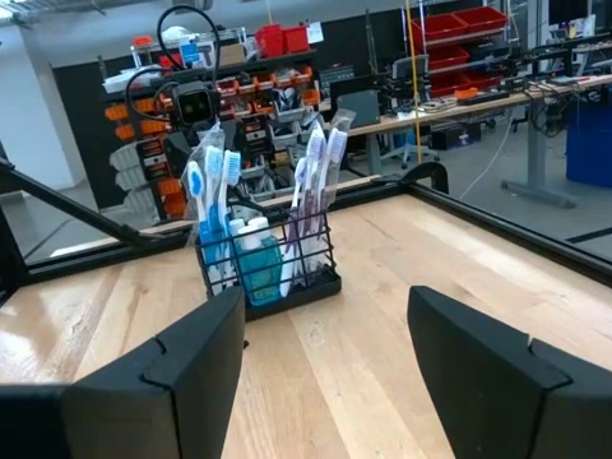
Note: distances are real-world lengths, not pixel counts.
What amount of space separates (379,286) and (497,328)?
417 millimetres

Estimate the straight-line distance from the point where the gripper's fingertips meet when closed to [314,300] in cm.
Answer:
37.7

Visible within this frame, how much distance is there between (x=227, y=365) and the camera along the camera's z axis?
8.4 centimetres

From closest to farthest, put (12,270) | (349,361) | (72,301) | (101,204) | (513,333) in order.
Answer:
(513,333) < (349,361) < (72,301) < (12,270) < (101,204)

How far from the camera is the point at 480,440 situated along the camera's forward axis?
0.248ft

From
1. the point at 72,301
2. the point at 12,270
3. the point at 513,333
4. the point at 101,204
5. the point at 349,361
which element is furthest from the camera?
the point at 101,204

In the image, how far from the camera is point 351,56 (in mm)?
4807

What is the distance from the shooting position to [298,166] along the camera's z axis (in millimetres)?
516

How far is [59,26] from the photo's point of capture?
416.9 centimetres

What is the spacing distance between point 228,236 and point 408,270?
0.226m

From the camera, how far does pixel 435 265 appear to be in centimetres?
51.6

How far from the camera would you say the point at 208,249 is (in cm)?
44.3

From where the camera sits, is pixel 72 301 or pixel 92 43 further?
pixel 92 43

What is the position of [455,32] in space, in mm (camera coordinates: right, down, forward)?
(1707, -2252, 4758)

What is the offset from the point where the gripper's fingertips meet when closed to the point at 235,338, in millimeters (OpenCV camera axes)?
(-21, 5, -20)

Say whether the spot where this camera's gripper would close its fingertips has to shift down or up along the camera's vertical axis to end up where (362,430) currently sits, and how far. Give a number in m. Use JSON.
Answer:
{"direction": "down", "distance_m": 0.126}

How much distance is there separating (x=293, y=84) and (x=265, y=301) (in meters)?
2.056

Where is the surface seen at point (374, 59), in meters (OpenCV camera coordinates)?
(0.776, -1.948, 4.737)

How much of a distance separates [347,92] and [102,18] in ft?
10.821

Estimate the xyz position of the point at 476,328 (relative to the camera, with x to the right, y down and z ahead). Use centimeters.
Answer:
(3.3, 1.9, 8.0)

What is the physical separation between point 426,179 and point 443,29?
15.358 ft

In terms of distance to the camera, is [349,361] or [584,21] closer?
[349,361]

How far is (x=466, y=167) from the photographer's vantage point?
3915 mm

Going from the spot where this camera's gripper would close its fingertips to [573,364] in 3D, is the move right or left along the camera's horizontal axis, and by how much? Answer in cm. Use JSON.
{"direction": "right", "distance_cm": 3.7}

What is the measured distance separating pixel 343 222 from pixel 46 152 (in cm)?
507.0

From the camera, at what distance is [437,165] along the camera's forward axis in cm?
81.8

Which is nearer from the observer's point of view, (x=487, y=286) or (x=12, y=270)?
(x=487, y=286)
